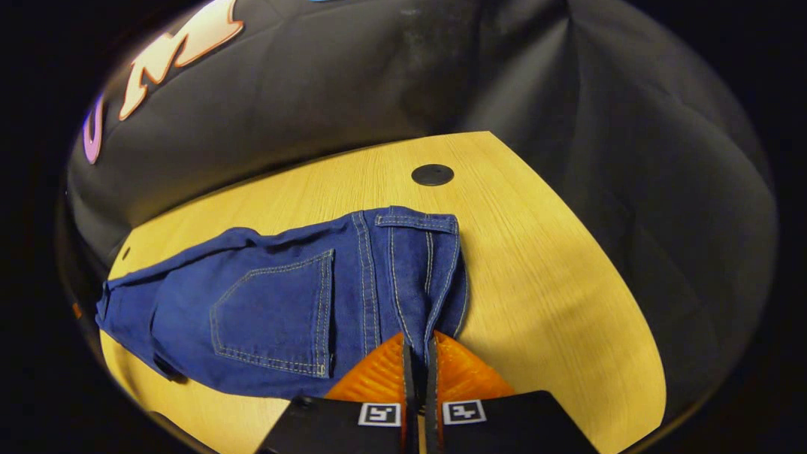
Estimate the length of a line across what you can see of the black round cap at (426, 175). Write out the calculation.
Real size ≈ 5.9 cm
Edges: (411, 175), (454, 175)
Apparent size = 454 - 411 = 43 px
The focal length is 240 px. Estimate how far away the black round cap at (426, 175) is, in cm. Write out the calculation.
Depth = focal length × real size / apparent size = 240 × 5.9 / 43 = 32.9 cm
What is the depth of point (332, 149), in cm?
38.5
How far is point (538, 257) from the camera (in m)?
0.218
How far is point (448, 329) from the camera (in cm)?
16.3
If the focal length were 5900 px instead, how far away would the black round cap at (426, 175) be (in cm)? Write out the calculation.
Depth = focal length × real size / apparent size = 5900 × 5.9 / 43 = 809.5 cm
